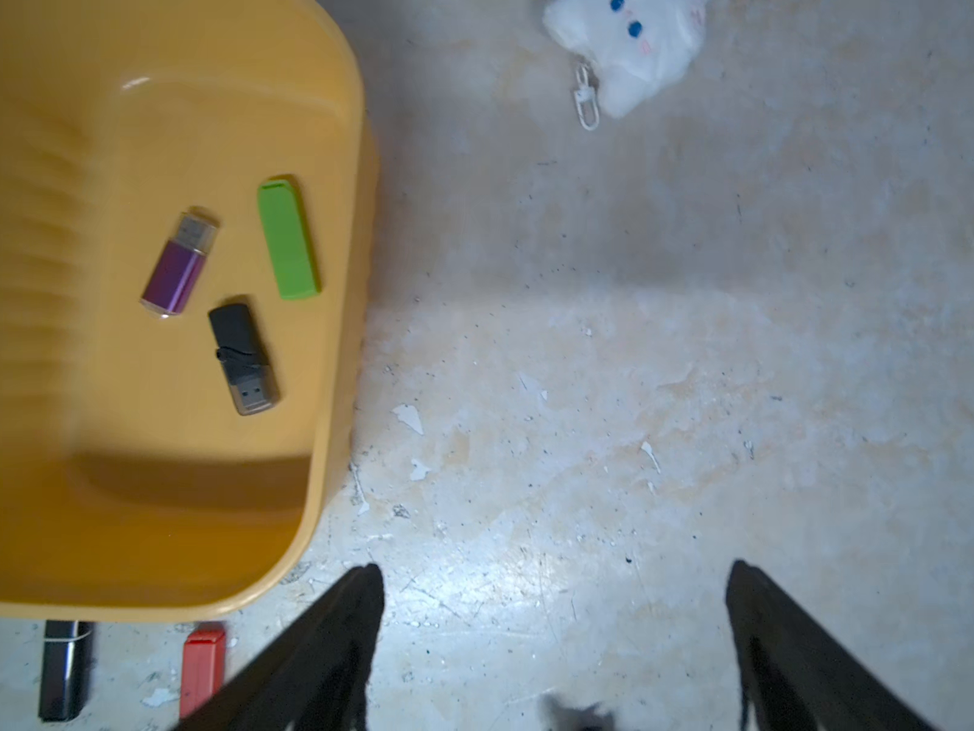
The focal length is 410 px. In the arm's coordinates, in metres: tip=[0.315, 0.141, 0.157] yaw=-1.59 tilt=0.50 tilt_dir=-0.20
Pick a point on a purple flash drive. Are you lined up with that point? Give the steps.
Purple flash drive: at (185, 250)
Where the gripper would land: (513, 458)
Offset right in the image ≈ -0.174 m
Offset up in the image ≈ 0.106 m
Image right, in the arm's axes = (cos(yaw), sin(yaw)) = (cos(-1.59), sin(-1.59)) = (-0.019, -1.000)
Image up, in the arm's axes = (-sin(yaw), cos(yaw)) = (1.000, -0.019)
Move = offset right × image right + offset up × image up = -0.174 × (-0.019, -1.000) + 0.106 × (1.000, -0.019) = (0.109, 0.172) m
New position = tip + move = (0.315, 0.141) + (0.109, 0.172) = (0.424, 0.313) m
Distance to move = √(0.109² + 0.172²) = 0.204 m
Lined up (within 0.02 m)? 0.204 ≥ 0.02, so no
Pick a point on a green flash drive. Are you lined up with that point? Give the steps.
Green flash drive: at (279, 201)
Where the gripper would land: (513, 458)
Offset right in the image ≈ -0.128 m
Offset up in the image ≈ 0.132 m
Image right, in the arm's axes = (cos(yaw), sin(yaw)) = (cos(-1.59), sin(-1.59)) = (-0.019, -1.000)
Image up, in the arm's axes = (-sin(yaw), cos(yaw)) = (1.000, -0.019)
Move = offset right × image right + offset up × image up = -0.128 × (-0.019, -1.000) + 0.132 × (1.000, -0.019) = (0.134, 0.125) m
New position = tip + move = (0.315, 0.141) + (0.134, 0.125) = (0.449, 0.266) m
Distance to move = √(0.134² + 0.125²) = 0.183 m
Lined up (within 0.02 m)? 0.183 ≥ 0.02, so no
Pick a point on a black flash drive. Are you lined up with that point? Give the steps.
Black flash drive: at (242, 359)
Where the gripper would land: (513, 458)
Offset right in the image ≈ -0.143 m
Offset up in the image ≈ 0.053 m
Image right, in the arm's axes = (cos(yaw), sin(yaw)) = (cos(-1.59), sin(-1.59)) = (-0.019, -1.000)
Image up, in the arm's axes = (-sin(yaw), cos(yaw)) = (1.000, -0.019)
Move = offset right × image right + offset up × image up = -0.143 × (-0.019, -1.000) + 0.053 × (1.000, -0.019) = (0.056, 0.142) m
New position = tip + move = (0.315, 0.141) + (0.056, 0.142) = (0.371, 0.283) m
Distance to move = √(0.056² + 0.142²) = 0.153 m
Lined up (within 0.02 m)? 0.153 ≥ 0.02, so no
